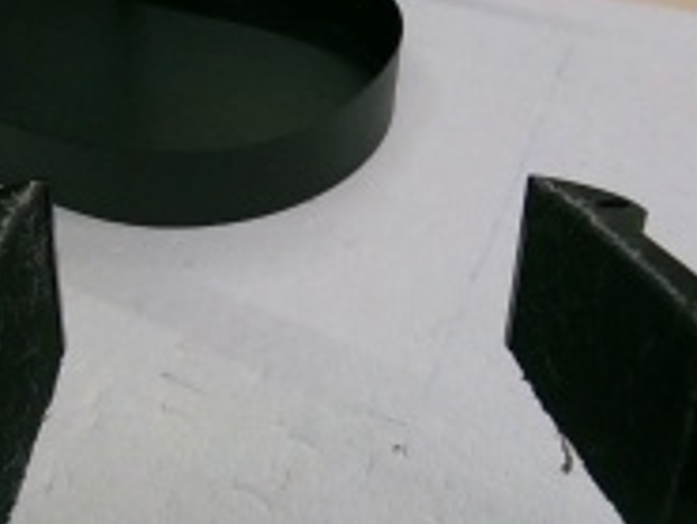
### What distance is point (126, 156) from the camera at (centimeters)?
The camera is 23.9 cm from point (126, 156).

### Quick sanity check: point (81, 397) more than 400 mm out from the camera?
no

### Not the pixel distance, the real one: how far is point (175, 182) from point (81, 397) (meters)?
0.073 m

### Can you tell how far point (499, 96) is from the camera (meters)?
The depth is 0.320 m.

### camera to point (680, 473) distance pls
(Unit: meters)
0.083 m or so.

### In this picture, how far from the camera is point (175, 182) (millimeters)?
Maybe 245 mm.

